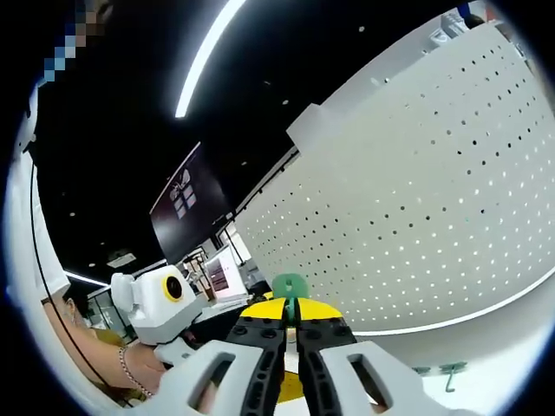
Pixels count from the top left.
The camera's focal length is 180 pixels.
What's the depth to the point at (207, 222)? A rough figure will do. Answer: 678 millimetres.
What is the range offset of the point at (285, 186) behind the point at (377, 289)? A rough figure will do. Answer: 65 millimetres.
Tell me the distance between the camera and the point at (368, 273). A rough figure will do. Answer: 264 millimetres.
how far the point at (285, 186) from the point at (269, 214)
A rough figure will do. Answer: 81 millimetres.
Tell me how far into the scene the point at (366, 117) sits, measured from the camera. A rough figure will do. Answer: 196 millimetres.
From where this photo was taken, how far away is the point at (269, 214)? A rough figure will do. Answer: 378 millimetres.
